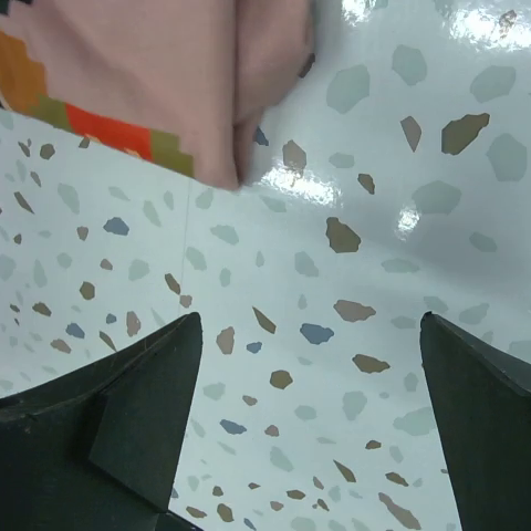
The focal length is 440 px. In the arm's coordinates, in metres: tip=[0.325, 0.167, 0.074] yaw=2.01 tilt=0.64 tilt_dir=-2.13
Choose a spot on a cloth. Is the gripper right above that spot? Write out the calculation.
Cloth: at (168, 82)
Where the gripper would land: (363, 266)
Error right in the picture ≈ -0.076 m
Error up in the picture ≈ 0.081 m
Picture right, in the arm's axes = (cos(yaw), sin(yaw)) = (cos(2.01), sin(2.01)) = (-0.425, 0.905)
Picture up, in the arm's axes = (-sin(yaw), cos(yaw)) = (-0.905, -0.425)
Move = error right × picture right + error up × picture up = -0.076 × (-0.425, 0.905) + 0.081 × (-0.905, -0.425) = (-0.041, -0.103) m
New position = tip + move = (0.325, 0.167) + (-0.041, -0.103) = (0.284, 0.064) m
Length of the move = √((-0.041)² + (-0.103)²) = 0.111 m
Lined up (within 0.02 m)? 0.111 ≥ 0.02, so no
